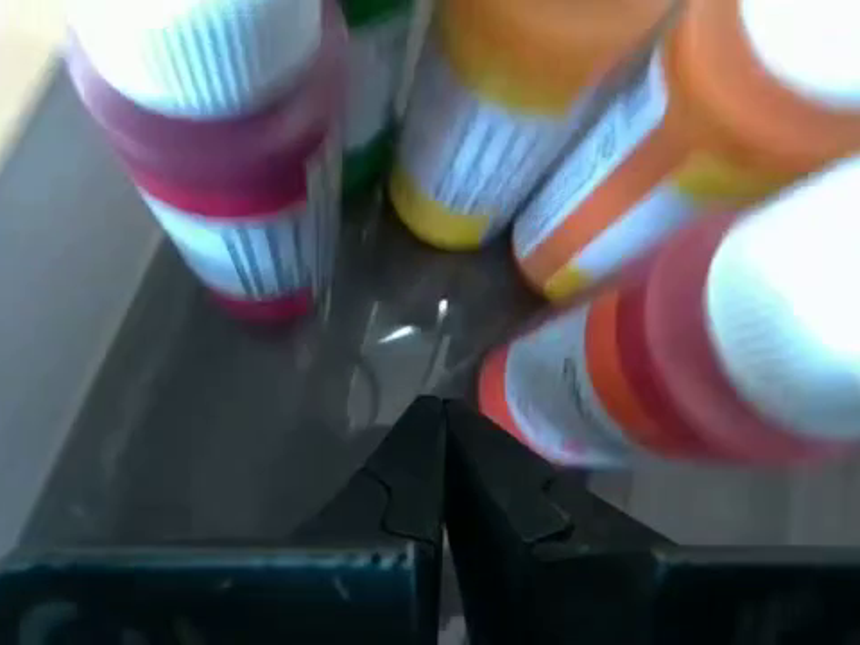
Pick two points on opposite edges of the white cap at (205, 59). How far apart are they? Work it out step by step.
Real size ≈ 2.4 cm
Opposite edges: (88, 59), (312, 59)
Apparent size = 312 - 88 = 224 px
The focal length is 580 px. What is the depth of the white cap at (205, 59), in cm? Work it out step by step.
Depth = focal length * real size / apparent size = 580 * 2.4 / 224 = 6.2 cm
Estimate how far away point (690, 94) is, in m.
0.08
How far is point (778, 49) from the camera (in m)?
0.07
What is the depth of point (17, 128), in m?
0.15
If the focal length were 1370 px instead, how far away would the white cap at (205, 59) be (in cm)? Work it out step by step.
Depth = focal length * real size / apparent size = 1370 * 2.4 / 224 = 14.7 cm
